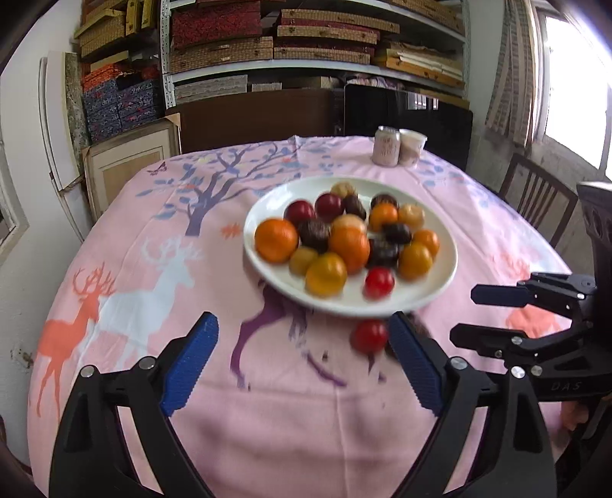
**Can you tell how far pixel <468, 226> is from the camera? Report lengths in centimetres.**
32.6 centimetres.

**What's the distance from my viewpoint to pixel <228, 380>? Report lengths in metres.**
0.163 metres.

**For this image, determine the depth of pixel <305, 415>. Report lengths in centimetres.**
14.4 centimetres.

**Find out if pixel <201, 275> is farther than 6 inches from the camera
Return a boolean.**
True

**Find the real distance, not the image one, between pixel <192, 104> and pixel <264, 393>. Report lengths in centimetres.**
128.9 centimetres.

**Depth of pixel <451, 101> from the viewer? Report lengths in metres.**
1.089 metres.

